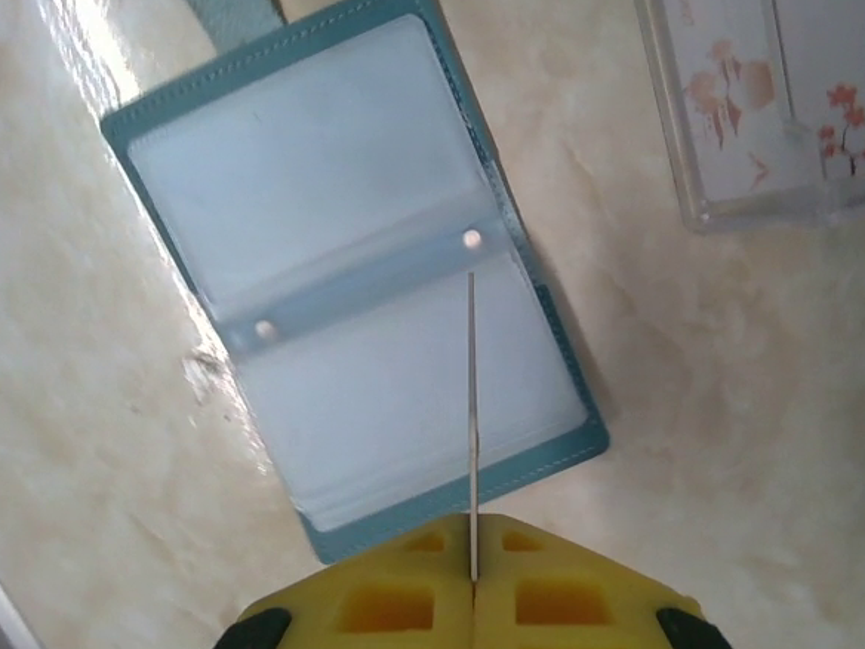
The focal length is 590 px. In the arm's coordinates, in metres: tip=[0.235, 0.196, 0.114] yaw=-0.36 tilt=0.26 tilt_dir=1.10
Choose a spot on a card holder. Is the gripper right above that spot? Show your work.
Card holder: pixel (316, 177)
Spot straight below the gripper: (464, 372)
Gap right in the picture ~ -0.044 m
Gap up in the picture ~ 0.063 m
Picture right, in the arm's axes = (cos(yaw), sin(yaw)) = (cos(-0.36), sin(-0.36)) = (0.936, -0.352)
Picture up, in the arm's axes = (-sin(yaw), cos(yaw)) = (0.352, 0.936)
Move = gap right * picture right + gap up * picture up = -0.044 * (0.936, -0.352) + 0.063 * (0.352, 0.936) = (-0.019, 0.074) m
Goal = tip + move = (0.235, 0.196) + (-0.019, 0.074) = (0.216, 0.270) m
Length of the move = sqrt((-0.019)**2 + 0.074**2) = 0.076 m
Lined up (within 0.02 m)? 0.076 >= 0.02, so no
